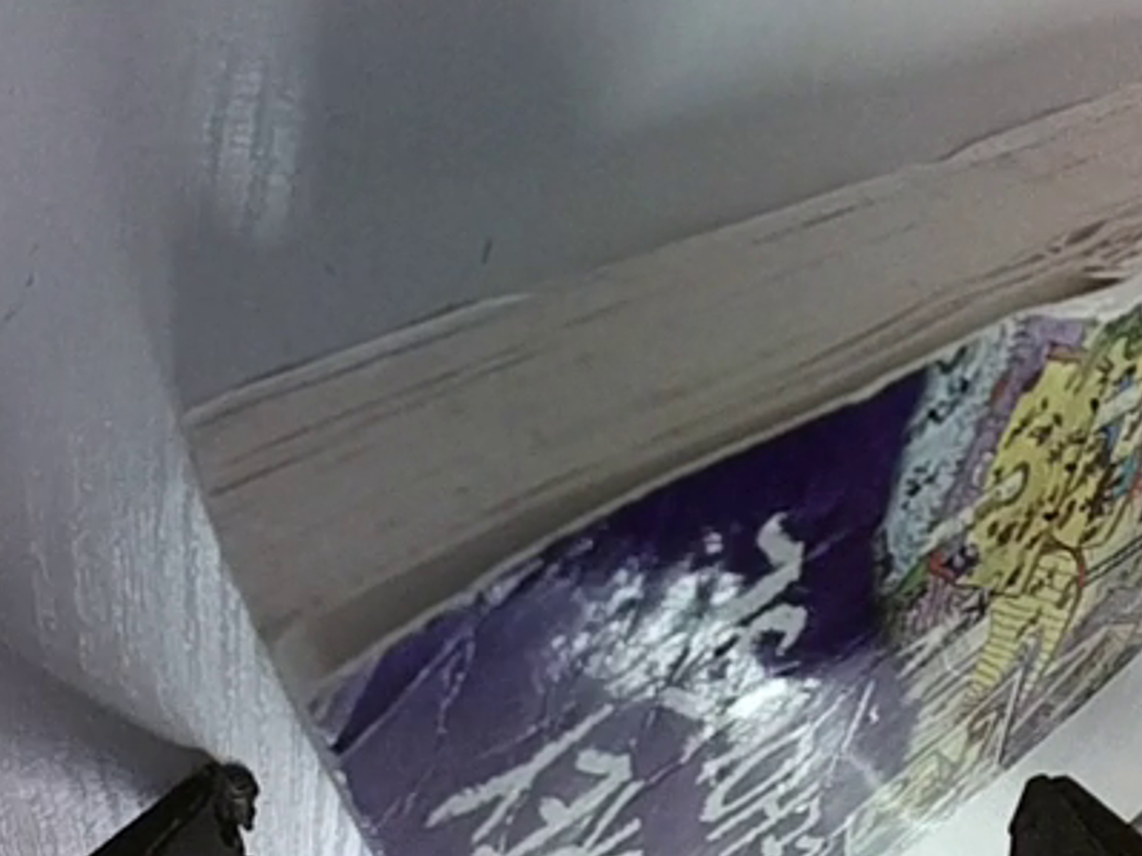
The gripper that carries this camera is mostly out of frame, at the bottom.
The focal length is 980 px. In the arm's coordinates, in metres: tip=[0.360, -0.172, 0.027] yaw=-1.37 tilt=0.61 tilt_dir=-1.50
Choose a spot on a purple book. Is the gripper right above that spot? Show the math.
Purple book: pixel (702, 708)
Where the gripper would land: (633, 843)
Gap right in the picture: about 0.006 m
Gap up in the picture: about 0.021 m
Picture right, in the arm's axes = (cos(yaw), sin(yaw)) = (cos(-1.37), sin(-1.37)) = (0.199, -0.980)
Picture up, in the arm's axes = (-sin(yaw), cos(yaw)) = (0.980, 0.199)
Move = gap right * picture right + gap up * picture up = 0.006 * (0.199, -0.980) + 0.021 * (0.980, 0.199) = (0.022, -0.002) m
Target = tip + move = (0.360, -0.172) + (0.022, -0.002) = (0.382, -0.174) m
Length of the move = sqrt(0.022^2 + (-0.002)^2) = 0.022 m
Lined up (within 0.02 m)? 0.022 >= 0.02, so no
